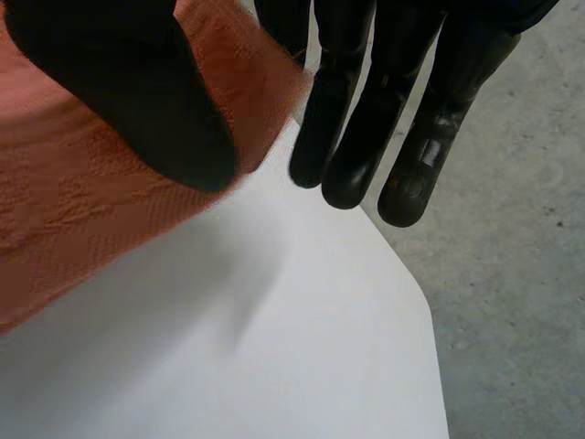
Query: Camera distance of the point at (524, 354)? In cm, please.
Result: It's 56.3 cm away.
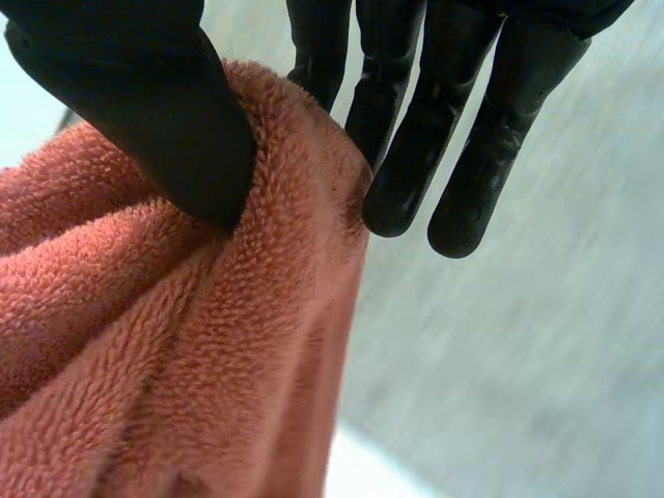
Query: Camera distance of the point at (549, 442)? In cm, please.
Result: It's 47.3 cm away.
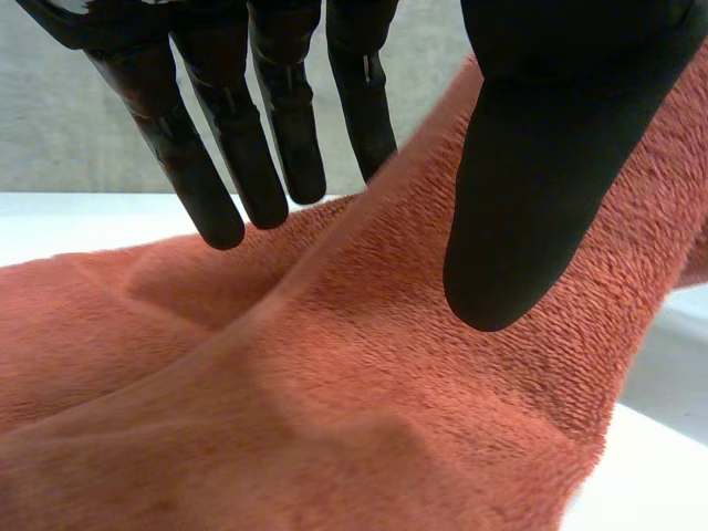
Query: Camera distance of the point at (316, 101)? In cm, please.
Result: It's 71.4 cm away.
